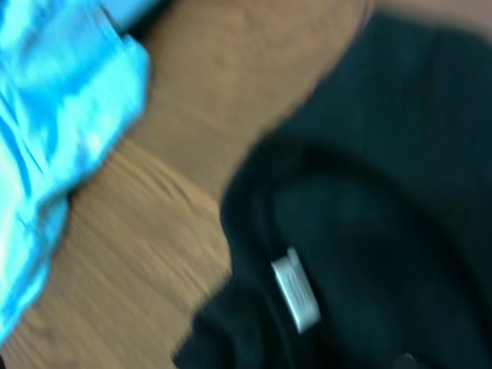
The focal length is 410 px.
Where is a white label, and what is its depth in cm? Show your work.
Position in the image: (290, 273)
Edges: (283, 258), (310, 325)
Size in the image = √((310 - 283)² + (325 - 258)²) = 72 px
True size ≈ 4.1 cm
Distance from the camera = focal length · true size / size in the image = 410 · 4.1 / 72 = 23.3 cm
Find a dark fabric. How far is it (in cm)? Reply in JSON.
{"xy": [424, 181], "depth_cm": 22.0}
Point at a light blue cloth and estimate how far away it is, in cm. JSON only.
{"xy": [39, 102], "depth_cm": 34.8}
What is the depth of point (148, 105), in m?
0.325
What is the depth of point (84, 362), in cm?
31.4
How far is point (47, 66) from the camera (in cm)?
34.3
